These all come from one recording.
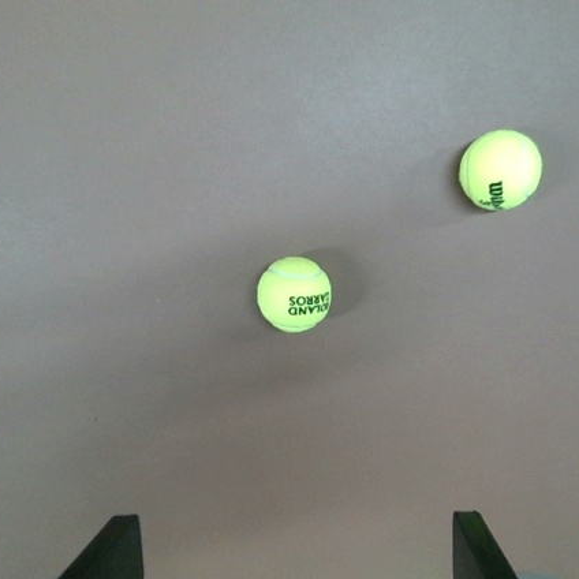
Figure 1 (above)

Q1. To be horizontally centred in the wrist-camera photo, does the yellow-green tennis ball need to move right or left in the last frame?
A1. Left.

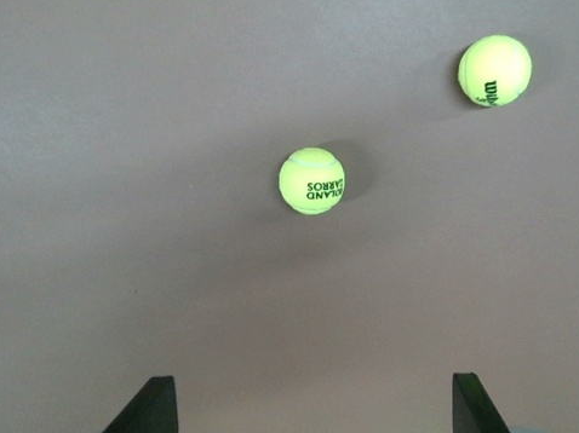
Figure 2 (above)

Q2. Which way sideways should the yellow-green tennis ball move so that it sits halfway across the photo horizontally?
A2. Left.

